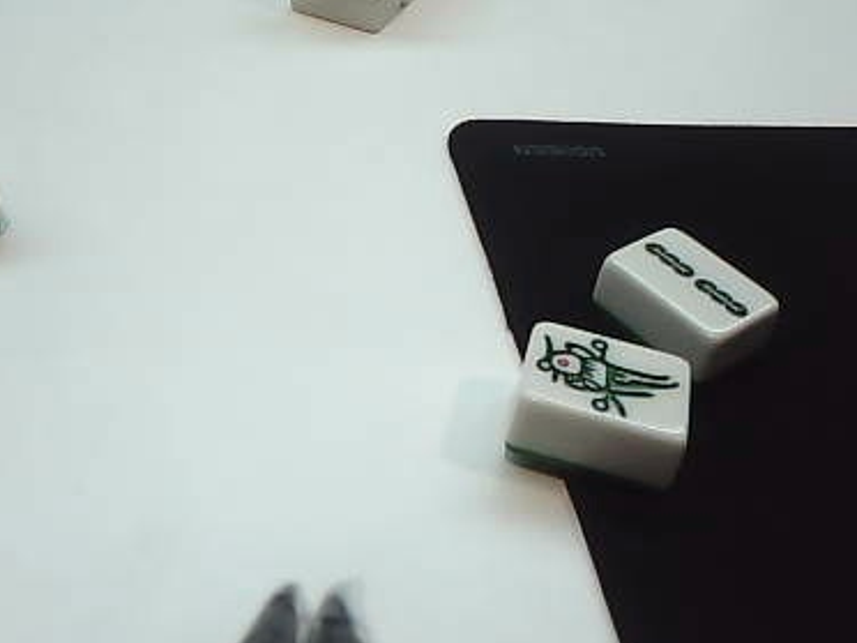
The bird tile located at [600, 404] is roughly 4.3cm across.
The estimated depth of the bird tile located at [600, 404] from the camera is 26.3cm.
